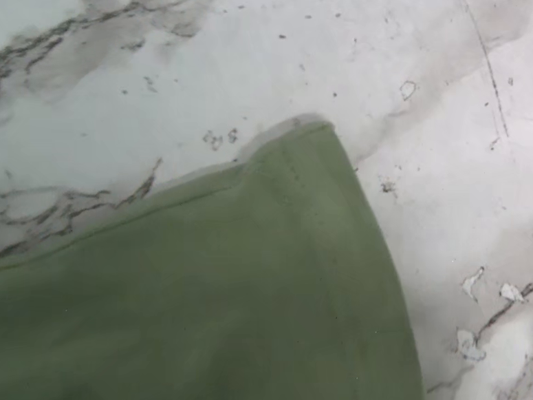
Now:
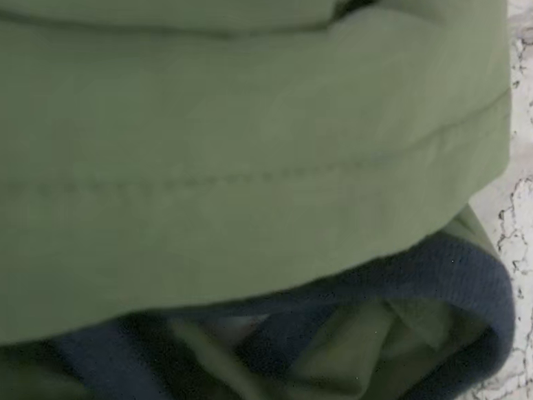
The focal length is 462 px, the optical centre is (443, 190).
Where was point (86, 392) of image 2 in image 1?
out of view
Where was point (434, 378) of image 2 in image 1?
out of view
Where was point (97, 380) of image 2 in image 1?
out of view
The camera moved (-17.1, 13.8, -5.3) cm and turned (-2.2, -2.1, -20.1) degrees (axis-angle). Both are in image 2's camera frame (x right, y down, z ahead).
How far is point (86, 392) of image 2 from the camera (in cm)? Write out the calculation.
In image 1: out of view, so can't triangulate
Depth ≈ 11.5 cm
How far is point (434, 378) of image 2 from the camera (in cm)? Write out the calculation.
In image 1: out of view, so can't triangulate
Depth ≈ 12.7 cm
